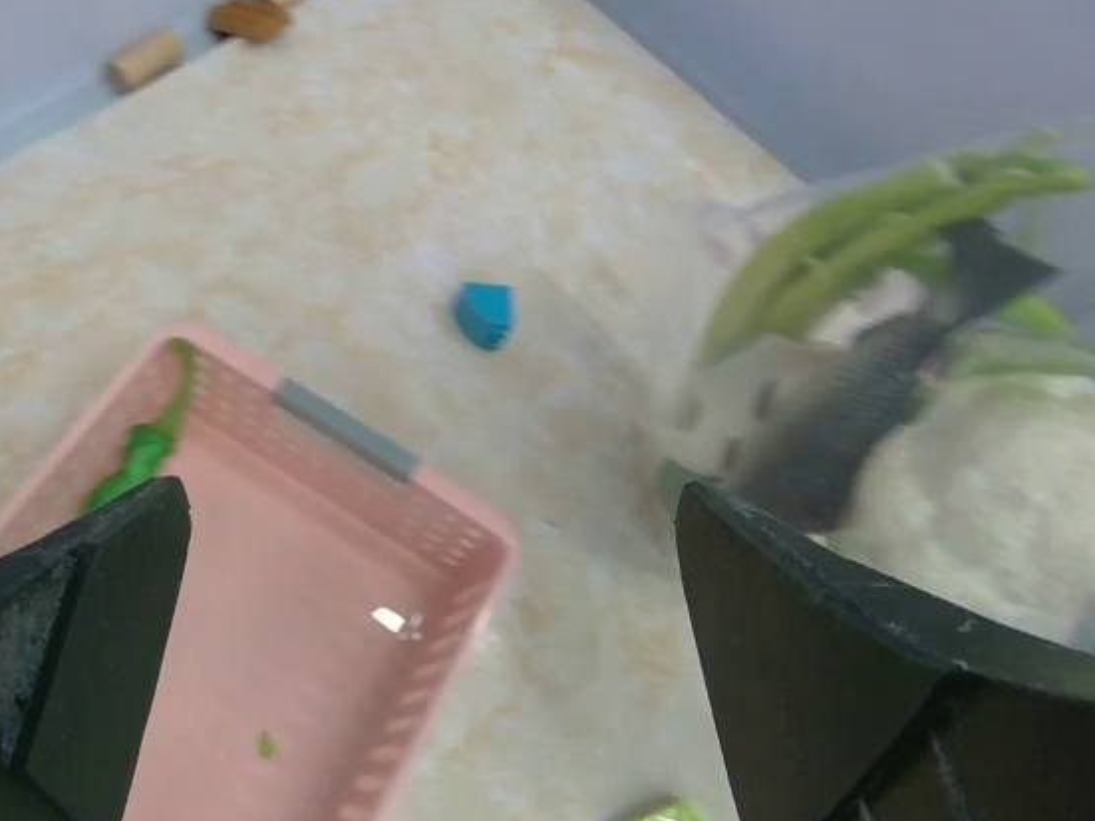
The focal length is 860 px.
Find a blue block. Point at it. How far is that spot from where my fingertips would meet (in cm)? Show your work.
Where the fingertips would meet: at (425, 505), depth ≈ 14.9 cm
Blue block: at (483, 299), depth ≈ 53.7 cm
Ahead = object depth − fingertip depth = 53.7 − 14.9 = 38.8 cm
Right of the fingertips ≈ 3.6 cm
Down from the fingertips ≈ -7.8 cm
Total distance = √(ahead² + right² + down²) = √(38.8² + 3.6² + (-7.8)²) = 39.7 cm
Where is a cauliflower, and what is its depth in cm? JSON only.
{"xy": [1010, 492], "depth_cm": 28.1}
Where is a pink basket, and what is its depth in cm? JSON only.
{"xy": [350, 553], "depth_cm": 48.5}
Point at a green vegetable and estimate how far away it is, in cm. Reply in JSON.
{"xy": [150, 444], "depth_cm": 41.9}
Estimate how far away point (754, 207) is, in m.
0.662
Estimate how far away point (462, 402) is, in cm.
54.0
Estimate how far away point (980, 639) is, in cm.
8.0
